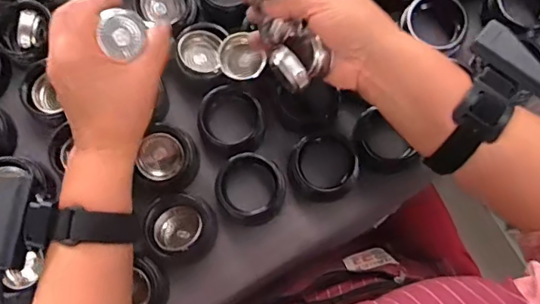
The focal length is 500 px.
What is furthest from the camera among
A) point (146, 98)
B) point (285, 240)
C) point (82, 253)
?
point (285, 240)

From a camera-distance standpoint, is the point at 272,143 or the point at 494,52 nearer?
the point at 494,52

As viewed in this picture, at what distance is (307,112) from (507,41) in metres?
0.197

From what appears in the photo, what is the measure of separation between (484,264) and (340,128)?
0.293 m

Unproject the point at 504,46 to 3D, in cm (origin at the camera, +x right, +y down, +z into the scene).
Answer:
(18.3, -8.2, 38.9)

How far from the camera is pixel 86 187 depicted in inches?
14.69

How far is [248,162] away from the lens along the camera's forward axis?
479mm

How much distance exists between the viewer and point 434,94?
37.0cm

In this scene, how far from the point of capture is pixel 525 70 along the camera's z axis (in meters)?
0.380

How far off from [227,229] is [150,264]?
78 millimetres

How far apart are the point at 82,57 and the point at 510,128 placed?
32.2 cm

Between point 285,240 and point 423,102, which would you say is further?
point 285,240

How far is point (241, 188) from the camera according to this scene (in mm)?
480

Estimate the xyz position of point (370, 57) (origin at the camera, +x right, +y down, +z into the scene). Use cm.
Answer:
(7.5, -7.1, 37.4)

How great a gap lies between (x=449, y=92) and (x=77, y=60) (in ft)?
0.903

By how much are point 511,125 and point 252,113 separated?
0.240m

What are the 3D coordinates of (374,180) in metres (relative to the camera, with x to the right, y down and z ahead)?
(0.107, 0.029, 0.517)

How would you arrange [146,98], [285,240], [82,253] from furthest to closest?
[285,240] → [146,98] → [82,253]

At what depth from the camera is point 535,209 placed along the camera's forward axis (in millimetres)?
374

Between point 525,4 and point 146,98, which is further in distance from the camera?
point 525,4

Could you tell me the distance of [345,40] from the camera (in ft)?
1.233

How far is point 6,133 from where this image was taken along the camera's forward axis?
497 mm

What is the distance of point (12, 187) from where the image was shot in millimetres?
371
